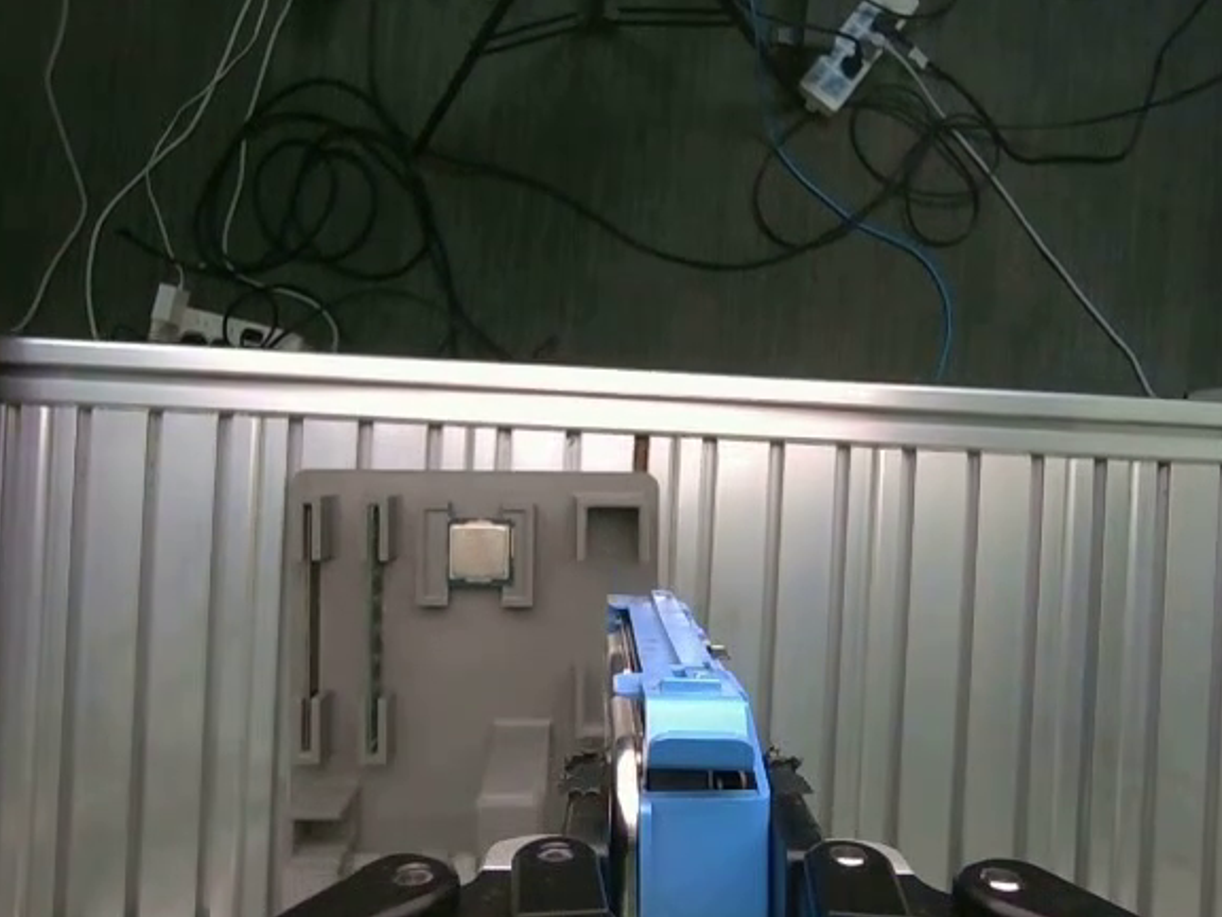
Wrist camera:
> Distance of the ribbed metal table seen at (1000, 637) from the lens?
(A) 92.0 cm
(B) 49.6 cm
(B)
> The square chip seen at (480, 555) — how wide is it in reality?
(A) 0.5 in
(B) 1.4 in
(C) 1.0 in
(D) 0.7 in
(B)
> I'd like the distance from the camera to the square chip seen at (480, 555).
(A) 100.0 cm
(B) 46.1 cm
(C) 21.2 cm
(B)
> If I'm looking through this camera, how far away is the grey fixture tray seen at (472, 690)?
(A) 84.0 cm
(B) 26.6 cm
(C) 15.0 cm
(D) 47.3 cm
(D)
